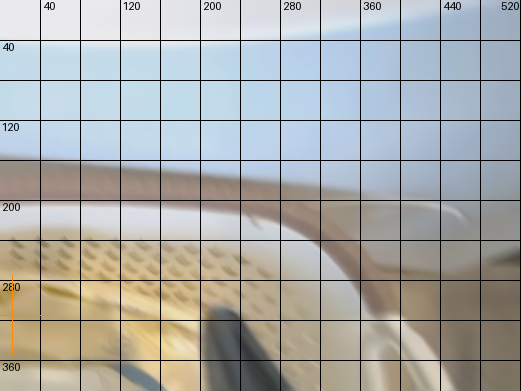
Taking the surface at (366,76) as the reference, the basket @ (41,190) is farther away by 41 mm.
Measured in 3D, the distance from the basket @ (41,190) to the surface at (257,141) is 88 mm.
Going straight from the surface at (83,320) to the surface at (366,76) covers 216 mm.
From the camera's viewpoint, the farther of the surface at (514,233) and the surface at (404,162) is the surface at (514,233).
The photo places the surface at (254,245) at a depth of 291 mm.
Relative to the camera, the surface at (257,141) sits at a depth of 235 mm.
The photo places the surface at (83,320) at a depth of 335 mm.
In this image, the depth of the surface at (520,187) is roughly 295 mm.
